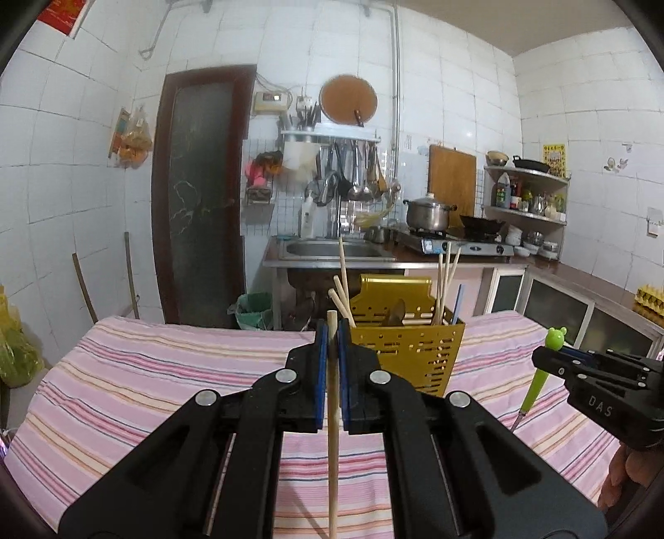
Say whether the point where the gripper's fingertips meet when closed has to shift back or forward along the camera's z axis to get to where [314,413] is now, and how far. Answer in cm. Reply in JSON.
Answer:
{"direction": "back", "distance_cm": 6.2}

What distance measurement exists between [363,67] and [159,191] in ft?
5.125

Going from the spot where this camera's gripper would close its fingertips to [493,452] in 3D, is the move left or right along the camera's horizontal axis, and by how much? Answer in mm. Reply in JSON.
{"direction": "right", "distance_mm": 44}

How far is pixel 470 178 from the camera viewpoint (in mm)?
1639

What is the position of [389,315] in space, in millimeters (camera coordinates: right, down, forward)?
(78, 69, 338)

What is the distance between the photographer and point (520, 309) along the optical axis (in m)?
1.308

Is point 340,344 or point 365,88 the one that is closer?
point 340,344

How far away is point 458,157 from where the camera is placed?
62.40 inches

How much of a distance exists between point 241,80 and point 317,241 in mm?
1154

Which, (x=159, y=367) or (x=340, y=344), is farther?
(x=159, y=367)

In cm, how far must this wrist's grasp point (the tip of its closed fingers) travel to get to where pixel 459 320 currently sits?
23.7

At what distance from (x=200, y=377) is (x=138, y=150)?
1.609 meters

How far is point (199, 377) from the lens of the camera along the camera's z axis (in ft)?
1.049

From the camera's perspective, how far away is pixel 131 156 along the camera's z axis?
1.137m

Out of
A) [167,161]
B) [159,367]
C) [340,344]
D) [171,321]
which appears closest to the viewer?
[340,344]

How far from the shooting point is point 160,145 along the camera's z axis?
1251 millimetres

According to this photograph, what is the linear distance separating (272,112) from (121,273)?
4.707 ft

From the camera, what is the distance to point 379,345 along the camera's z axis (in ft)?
0.925

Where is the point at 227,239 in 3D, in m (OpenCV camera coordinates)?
(-0.649, -0.155, 1.504)

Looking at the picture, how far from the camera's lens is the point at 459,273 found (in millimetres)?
1225

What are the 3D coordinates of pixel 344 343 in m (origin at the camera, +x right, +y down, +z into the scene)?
(0.005, 0.032, 0.102)

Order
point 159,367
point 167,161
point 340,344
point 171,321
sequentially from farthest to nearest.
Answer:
point 171,321 > point 167,161 > point 159,367 > point 340,344

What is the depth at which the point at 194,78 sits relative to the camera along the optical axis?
116.0 cm

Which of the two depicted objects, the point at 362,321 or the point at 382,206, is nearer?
the point at 362,321

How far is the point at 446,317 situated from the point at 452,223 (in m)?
1.537

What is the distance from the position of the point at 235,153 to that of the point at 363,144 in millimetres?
776

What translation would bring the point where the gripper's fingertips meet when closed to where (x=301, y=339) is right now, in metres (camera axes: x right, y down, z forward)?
(-0.055, 0.104, 0.330)
